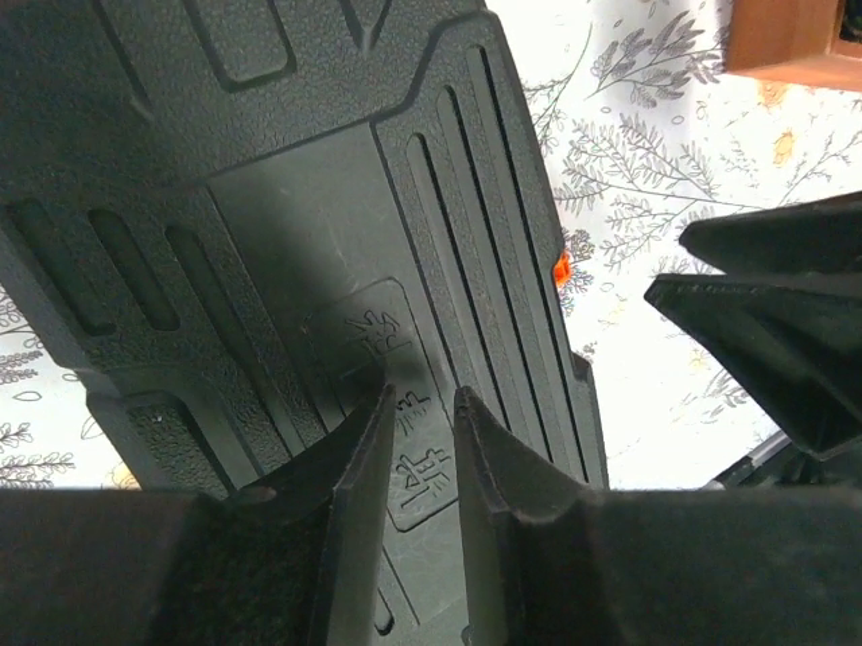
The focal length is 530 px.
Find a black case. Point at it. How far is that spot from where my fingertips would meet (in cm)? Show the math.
Where the fingertips would meet: pixel (421, 395), depth ~ 14.9 cm
Black case: pixel (279, 205), depth ~ 12.3 cm
Ahead = object depth - fingertip depth = 12.3 - 14.9 = -2.6 cm
Right of the fingertips ~ -3.3 cm
Down from the fingertips ~ -4.8 cm
Straight-line distance = sqrt(ahead**2 + right**2 + down**2) = sqrt((-2.6)**2 + (-3.3)**2 + (-4.8)**2) = 6.4 cm
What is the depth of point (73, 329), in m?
0.113
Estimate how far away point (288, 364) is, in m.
0.135
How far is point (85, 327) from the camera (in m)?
0.114
